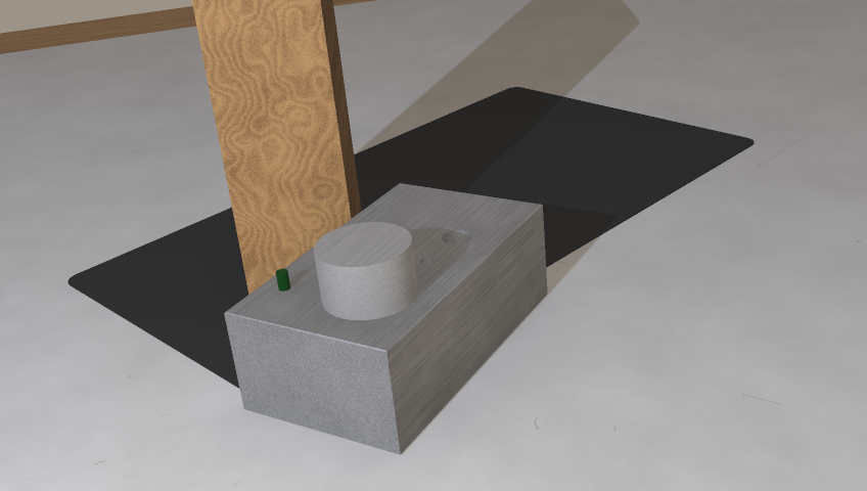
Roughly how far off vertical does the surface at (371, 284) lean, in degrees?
About 0 deg.
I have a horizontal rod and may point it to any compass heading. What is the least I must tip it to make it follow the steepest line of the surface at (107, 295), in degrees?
About 0 deg.
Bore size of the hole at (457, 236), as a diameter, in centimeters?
About 1.4 centimetres.
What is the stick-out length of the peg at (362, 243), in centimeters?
About 2.4 centimetres.
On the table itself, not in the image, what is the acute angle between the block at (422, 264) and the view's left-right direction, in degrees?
About 60 deg.
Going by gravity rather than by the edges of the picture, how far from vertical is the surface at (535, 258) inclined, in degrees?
About 0 deg.
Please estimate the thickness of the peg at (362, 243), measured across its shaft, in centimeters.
About 4.1 centimetres.
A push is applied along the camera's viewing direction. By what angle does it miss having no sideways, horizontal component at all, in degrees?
About 63 deg.
